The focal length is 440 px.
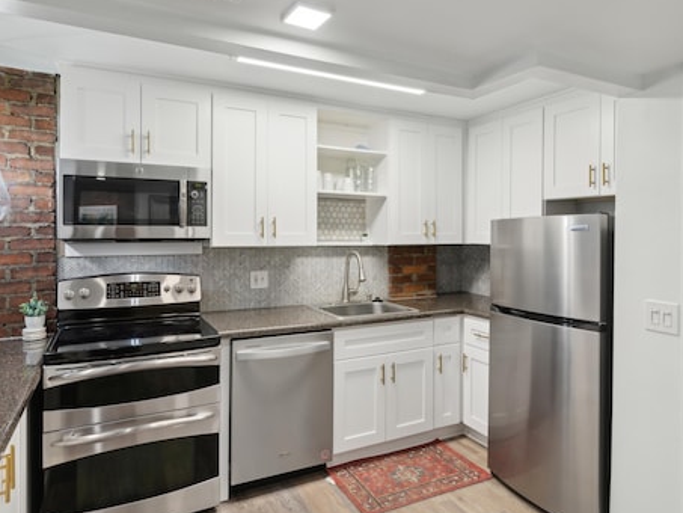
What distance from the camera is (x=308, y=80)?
98.9 inches

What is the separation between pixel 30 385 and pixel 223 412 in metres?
0.94

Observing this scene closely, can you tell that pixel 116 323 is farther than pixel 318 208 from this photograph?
No

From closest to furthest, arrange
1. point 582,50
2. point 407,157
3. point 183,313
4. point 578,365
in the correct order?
point 582,50 < point 578,365 < point 183,313 < point 407,157

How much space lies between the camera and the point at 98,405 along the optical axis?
2.02 metres

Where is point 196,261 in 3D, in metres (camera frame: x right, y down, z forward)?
(-0.92, 0.03, 2.81)

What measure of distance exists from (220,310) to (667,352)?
2393 millimetres

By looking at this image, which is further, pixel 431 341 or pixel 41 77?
pixel 431 341

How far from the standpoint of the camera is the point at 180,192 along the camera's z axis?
246cm

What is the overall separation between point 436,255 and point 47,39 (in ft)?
9.75

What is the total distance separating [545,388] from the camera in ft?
7.69

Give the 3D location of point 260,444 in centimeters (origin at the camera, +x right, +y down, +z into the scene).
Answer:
(-45, 102, 246)

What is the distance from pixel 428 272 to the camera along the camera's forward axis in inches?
147

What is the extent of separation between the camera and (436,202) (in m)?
3.35

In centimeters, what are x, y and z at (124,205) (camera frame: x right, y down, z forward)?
(-116, -27, 235)

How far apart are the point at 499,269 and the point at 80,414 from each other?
227cm

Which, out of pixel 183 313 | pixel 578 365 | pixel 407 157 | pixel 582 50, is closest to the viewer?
pixel 582 50

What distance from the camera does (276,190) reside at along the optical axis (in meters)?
2.75

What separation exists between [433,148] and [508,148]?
0.54m

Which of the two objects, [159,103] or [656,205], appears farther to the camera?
[159,103]

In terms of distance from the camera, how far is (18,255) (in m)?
2.33

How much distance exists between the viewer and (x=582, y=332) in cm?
218

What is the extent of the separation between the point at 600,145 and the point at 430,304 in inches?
60.0
